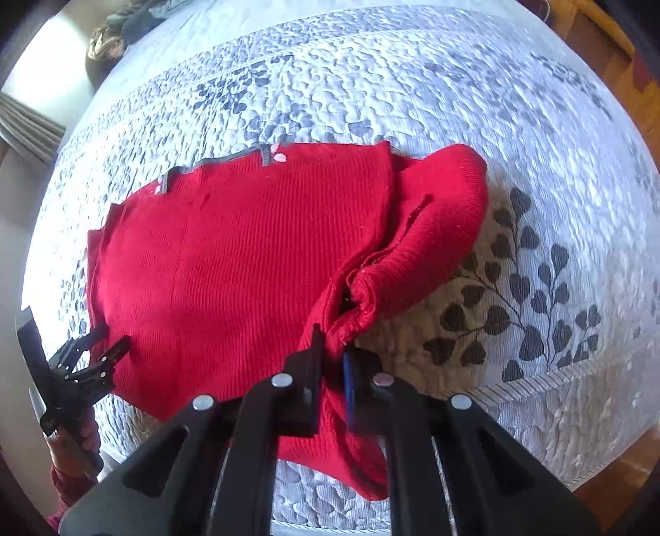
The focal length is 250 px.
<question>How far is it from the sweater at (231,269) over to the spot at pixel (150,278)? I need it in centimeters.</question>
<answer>11 centimeters</answer>
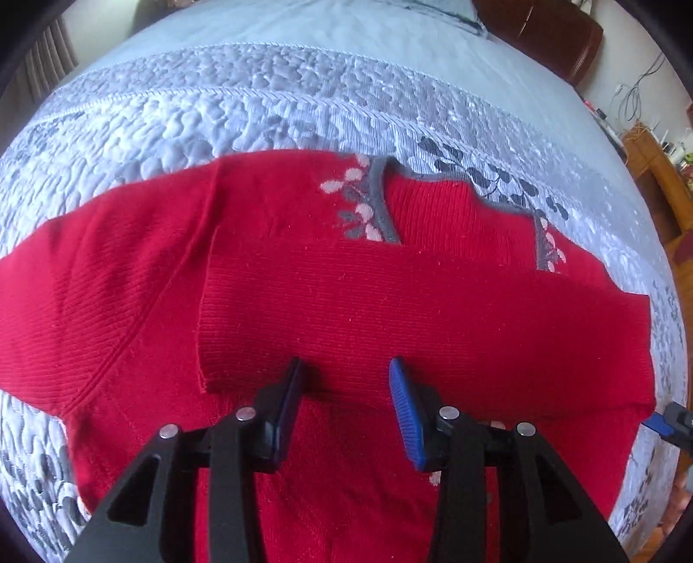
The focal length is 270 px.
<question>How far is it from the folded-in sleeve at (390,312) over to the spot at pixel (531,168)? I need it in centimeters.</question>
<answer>27 centimeters</answer>
